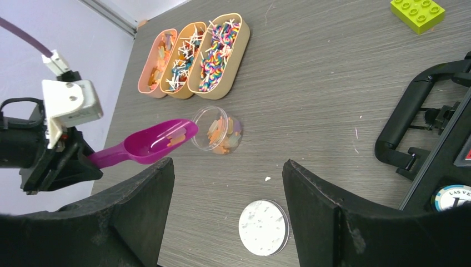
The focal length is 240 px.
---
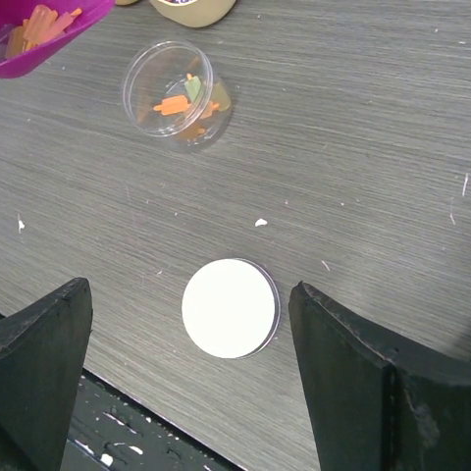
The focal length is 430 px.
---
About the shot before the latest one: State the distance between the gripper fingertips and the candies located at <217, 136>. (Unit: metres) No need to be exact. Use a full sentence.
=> The candies located at <217, 136> are located 0.31 metres from the end effector's fingertips.
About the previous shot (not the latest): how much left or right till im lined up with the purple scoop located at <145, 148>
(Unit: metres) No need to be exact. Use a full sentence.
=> Measured sideways from the fingers, the position of the purple scoop located at <145, 148> is 0.14 metres to the left.
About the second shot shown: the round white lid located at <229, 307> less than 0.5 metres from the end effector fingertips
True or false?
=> true
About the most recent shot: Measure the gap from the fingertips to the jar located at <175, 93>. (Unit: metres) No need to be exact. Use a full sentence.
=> From the fingertips, the distance to the jar located at <175, 93> comes to 0.30 metres.
